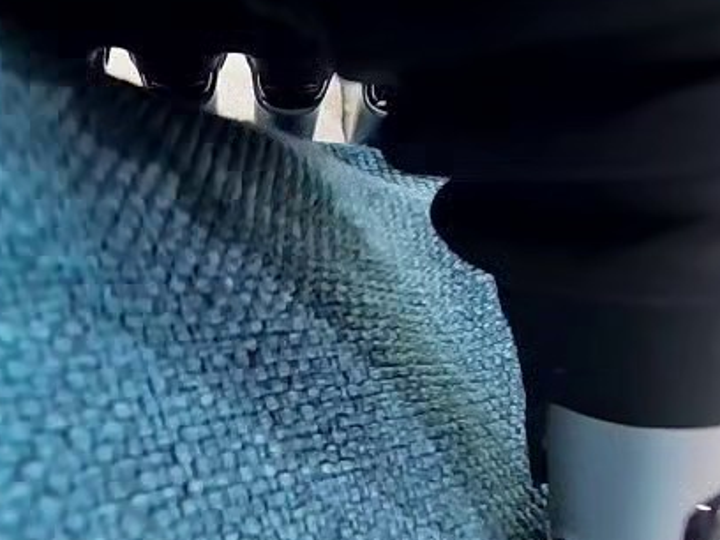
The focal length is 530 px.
Query: How far off is pixel (203, 397) from whoever took this picture?
[a] 82 millimeters [b] 17 millimeters [c] 37 millimeters [d] 180 millimeters
Result: a
Query: How far are pixel (101, 431) and pixel (383, 470) from each other?
[a] 84 millimeters [b] 48 millimeters
Result: b
Query: I need the actual distance from pixel (555, 466) to pixel (89, 517), not the on-screen one.
[a] 68 millimeters [b] 103 millimeters
Result: a
Query: how far away is pixel (316, 75) from the camera in this shot
[a] 124 millimeters [b] 183 millimeters
Result: a
Query: More than 50 millimeters between the camera and pixel (101, 431)?
[a] Yes [b] No
Result: a
Query: Estimate depth: pixel (89, 517).
[a] 63 millimeters [b] 114 millimeters [c] 204 millimeters [d] 35 millimeters
Result: a
Query: Give me the range from the camera to pixel (555, 466).
[a] 85 millimeters [b] 42 millimeters [c] 120 millimeters [d] 60 millimeters
Result: a
